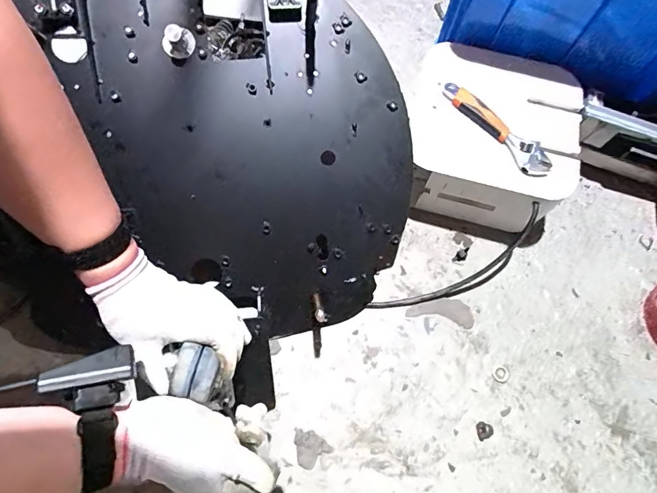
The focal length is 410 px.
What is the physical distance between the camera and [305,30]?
520 mm

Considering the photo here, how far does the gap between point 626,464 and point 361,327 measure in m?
0.379

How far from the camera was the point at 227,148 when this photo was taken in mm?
528

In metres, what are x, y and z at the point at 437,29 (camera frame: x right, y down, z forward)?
(0.215, -0.430, 0.805)

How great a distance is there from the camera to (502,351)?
572mm

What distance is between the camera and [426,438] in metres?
0.526

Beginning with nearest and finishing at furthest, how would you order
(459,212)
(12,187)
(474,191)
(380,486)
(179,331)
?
(12,187) → (179,331) → (380,486) → (474,191) → (459,212)

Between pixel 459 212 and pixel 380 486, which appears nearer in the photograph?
pixel 380 486

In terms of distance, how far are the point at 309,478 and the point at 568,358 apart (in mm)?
390

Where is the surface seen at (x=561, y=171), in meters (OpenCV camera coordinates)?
(0.318, -0.102, 0.554)

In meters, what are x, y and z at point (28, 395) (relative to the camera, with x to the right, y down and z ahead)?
(-0.241, 0.119, 0.325)

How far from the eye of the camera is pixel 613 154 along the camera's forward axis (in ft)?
2.144

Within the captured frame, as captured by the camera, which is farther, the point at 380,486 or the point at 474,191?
the point at 474,191

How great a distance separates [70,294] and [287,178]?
1.054ft

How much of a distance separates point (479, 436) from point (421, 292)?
0.201 m

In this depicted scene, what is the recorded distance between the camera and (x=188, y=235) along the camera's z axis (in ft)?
1.757

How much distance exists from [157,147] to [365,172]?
27.1cm

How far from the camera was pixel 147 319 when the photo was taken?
0.393 m

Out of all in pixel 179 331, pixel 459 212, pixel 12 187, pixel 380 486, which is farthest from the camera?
pixel 459 212

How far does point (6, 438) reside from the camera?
0.292 metres

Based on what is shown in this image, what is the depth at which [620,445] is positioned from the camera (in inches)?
20.85

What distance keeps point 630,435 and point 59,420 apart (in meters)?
0.655

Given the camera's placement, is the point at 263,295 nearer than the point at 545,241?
Yes
